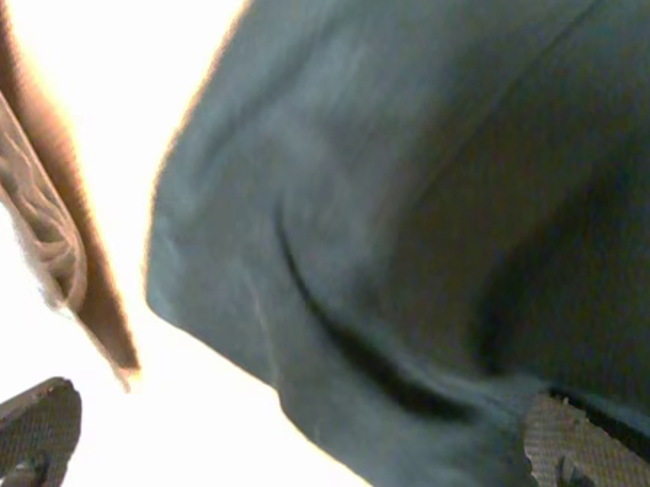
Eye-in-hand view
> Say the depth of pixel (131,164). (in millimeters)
Approx. 187 millimeters.
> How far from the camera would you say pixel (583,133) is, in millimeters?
Approx. 117 millimeters.
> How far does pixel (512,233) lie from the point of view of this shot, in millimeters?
Approx. 130 millimeters.
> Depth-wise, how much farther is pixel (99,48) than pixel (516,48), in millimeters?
Approx. 59 millimeters.
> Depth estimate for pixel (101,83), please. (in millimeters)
Approx. 181 millimeters.
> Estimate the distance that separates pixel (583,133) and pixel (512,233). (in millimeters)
Approx. 30 millimeters.
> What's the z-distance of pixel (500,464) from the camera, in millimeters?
Approx. 144 millimeters.
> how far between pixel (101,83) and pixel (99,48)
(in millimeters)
Approx. 13 millimeters.
